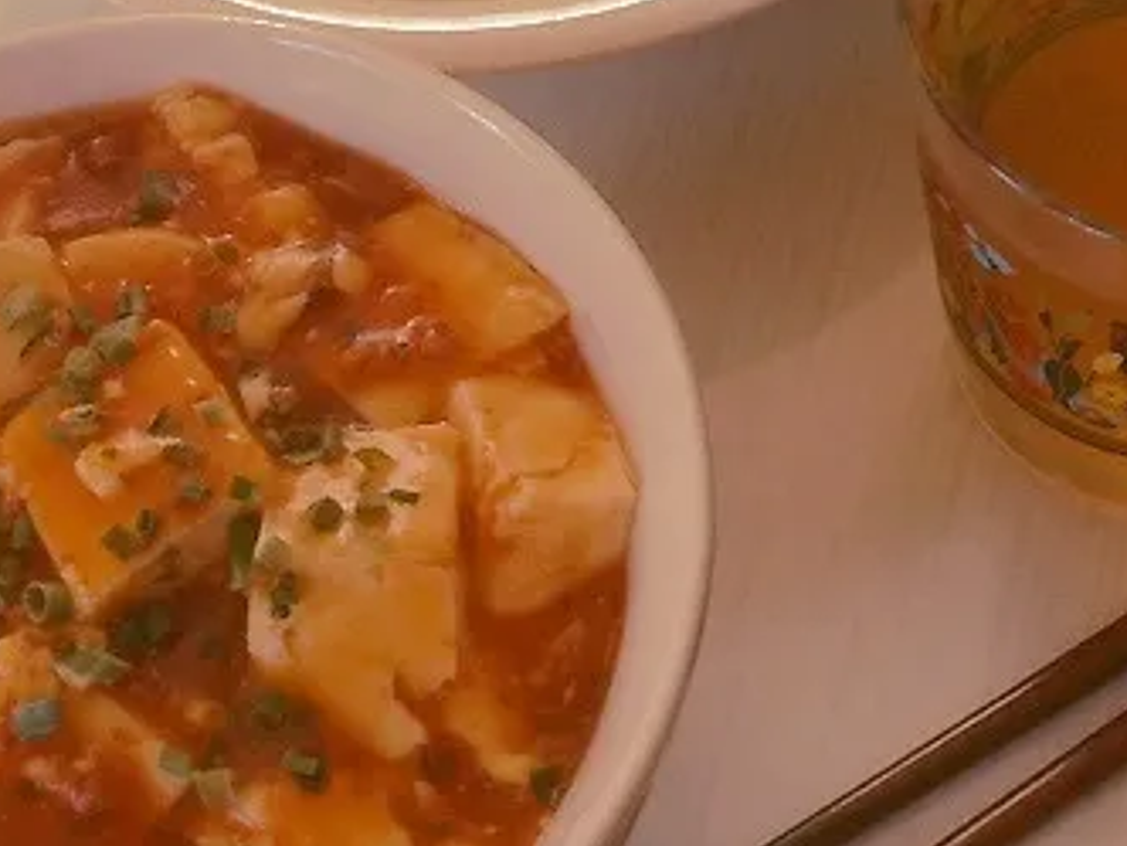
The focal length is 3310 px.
1. Which of these two is further from the camera: point <1006, 22>, the tofu cube @ <364, 582>?
1: the tofu cube @ <364, 582>
2: point <1006, 22>
2: point <1006, 22>
2. Point <982, 725> is how far from the camera?
1: 421 mm
2: 892 mm
3: 1891 mm
1: 421 mm
3. How much distance separates the camera from point <39, 263>?
1: 293 mm
2: 416 mm
3: 589 mm
4: 835 mm
2: 416 mm
4. What's the camera's distance to point <313, 127>?
1: 437 mm
2: 295 mm
1: 437 mm
